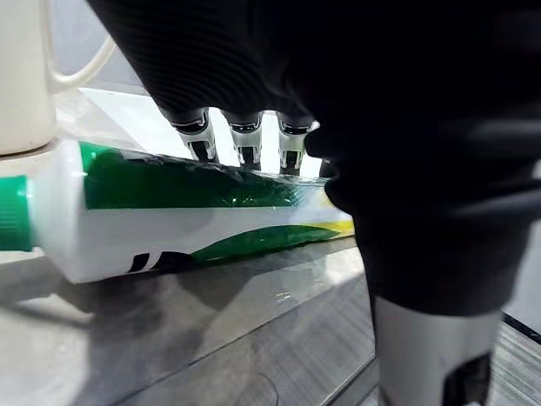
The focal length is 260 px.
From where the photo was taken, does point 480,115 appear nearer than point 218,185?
Yes

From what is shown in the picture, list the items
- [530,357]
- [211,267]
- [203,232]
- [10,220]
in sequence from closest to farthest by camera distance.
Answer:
[10,220] < [203,232] < [211,267] < [530,357]

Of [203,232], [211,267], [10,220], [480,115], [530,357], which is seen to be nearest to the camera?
[480,115]

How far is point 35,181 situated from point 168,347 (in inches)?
2.10

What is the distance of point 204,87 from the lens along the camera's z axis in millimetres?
69

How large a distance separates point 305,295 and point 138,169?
7.6 centimetres

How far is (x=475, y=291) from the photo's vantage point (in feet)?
0.153

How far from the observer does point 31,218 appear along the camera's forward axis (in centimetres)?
6.6

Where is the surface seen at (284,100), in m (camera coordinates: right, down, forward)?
(0.004, -0.029, 0.077)

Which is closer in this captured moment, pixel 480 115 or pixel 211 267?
pixel 480 115

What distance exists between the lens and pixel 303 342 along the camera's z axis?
9.6 cm

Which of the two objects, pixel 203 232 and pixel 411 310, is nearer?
pixel 411 310

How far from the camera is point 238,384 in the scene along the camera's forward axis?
0.249 feet

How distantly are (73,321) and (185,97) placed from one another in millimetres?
67

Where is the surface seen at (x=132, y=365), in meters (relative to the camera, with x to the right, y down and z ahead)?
(-0.034, 0.041, 0.066)

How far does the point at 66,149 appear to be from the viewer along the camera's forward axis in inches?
2.49

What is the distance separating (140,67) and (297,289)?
0.096 m

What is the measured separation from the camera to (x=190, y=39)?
5.2 centimetres

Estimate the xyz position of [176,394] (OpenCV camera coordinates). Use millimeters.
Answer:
(-24, 49, 67)

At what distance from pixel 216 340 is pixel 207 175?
5.3cm

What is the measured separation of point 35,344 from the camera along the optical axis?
0.063 meters

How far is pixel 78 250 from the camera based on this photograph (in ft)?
0.225

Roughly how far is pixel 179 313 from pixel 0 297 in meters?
0.046
